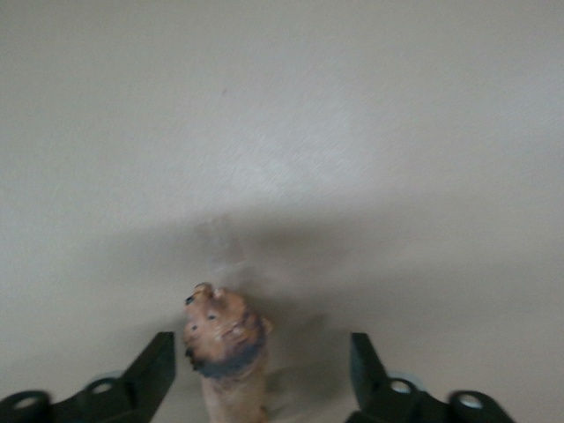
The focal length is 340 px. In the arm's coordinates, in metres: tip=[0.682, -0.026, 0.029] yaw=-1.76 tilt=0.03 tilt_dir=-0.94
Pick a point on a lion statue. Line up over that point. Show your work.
Lion statue: at (226, 348)
Where the gripper would land: (263, 344)
Error right in the image ≈ -0.013 m
Error up in the image ≈ 0.012 m
Image right, in the arm's axes = (cos(yaw), sin(yaw)) = (cos(-1.76), sin(-1.76)) = (-0.188, -0.982)
Image up, in the arm's axes = (-sin(yaw), cos(yaw)) = (0.982, -0.188)
Move = error right * image right + error up * image up = -0.013 * (-0.188, -0.982) + 0.012 * (0.982, -0.188) = (0.014, 0.011) m
Goal = tip + move = (0.682, -0.026) + (0.014, 0.011) = (0.696, -0.015) m
Length of the move = sqrt(0.014^2 + 0.011^2) = 0.018 m
Lined up before moving (within 0.02 m)? 0.018 < 0.02, so yes
